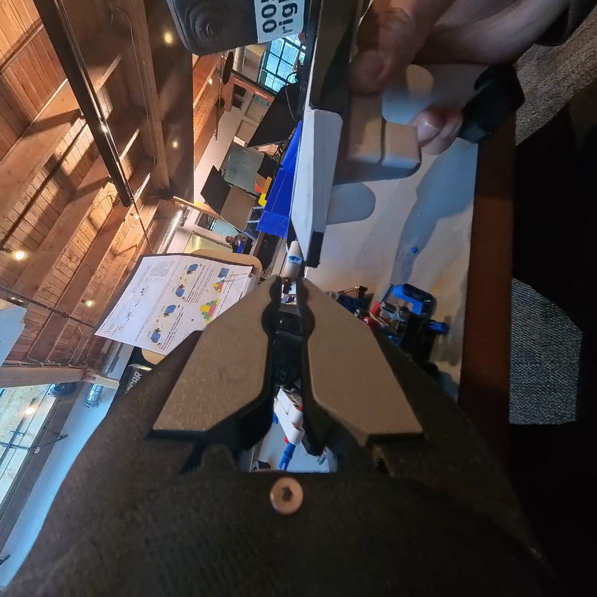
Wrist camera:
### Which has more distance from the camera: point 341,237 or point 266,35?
Point 341,237.

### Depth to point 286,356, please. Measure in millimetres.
203mm.

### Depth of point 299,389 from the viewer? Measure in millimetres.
217mm.

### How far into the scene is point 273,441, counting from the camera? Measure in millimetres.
325mm.

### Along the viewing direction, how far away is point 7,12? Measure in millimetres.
2465mm.

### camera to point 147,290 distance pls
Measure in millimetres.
776mm.

